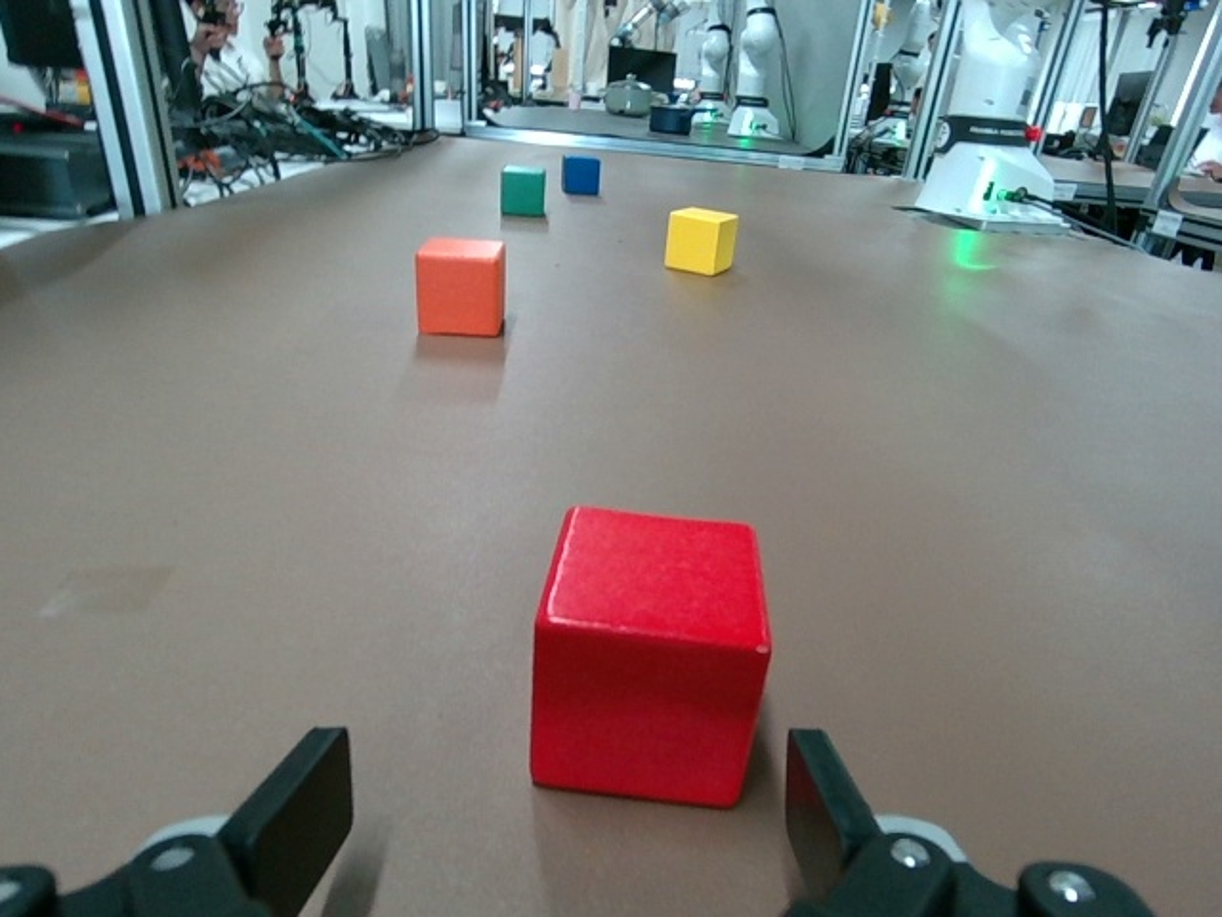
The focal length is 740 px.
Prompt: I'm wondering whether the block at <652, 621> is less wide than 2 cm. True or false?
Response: false

